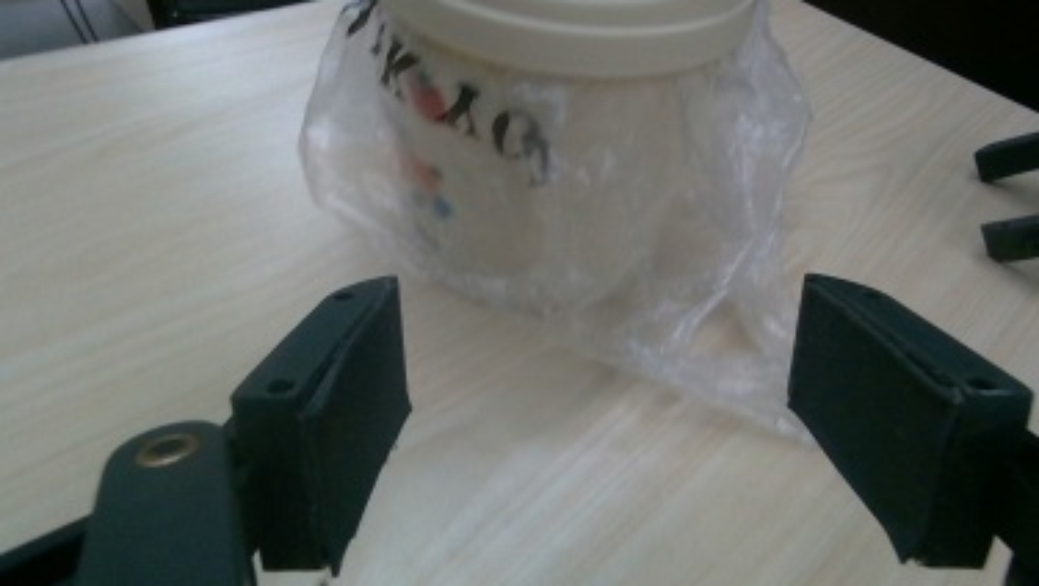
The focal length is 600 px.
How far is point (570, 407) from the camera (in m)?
0.235
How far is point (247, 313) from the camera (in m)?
0.245
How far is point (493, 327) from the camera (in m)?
0.257
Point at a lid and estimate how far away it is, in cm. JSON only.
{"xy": [567, 9], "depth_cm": 16.3}
